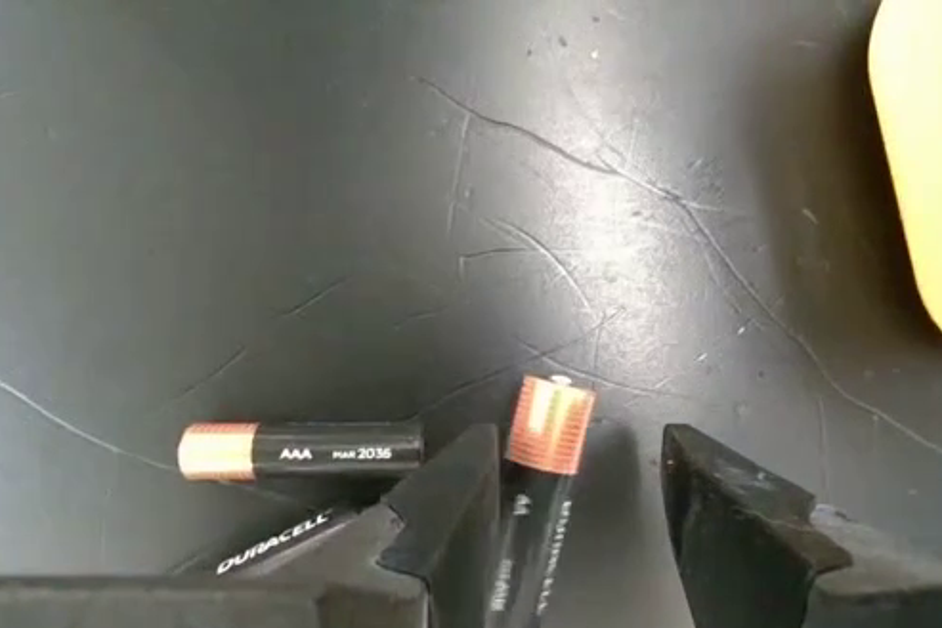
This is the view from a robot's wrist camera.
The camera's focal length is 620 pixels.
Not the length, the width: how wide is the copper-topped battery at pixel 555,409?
around 0.5 in

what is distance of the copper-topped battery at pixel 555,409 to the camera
around 4.6 in

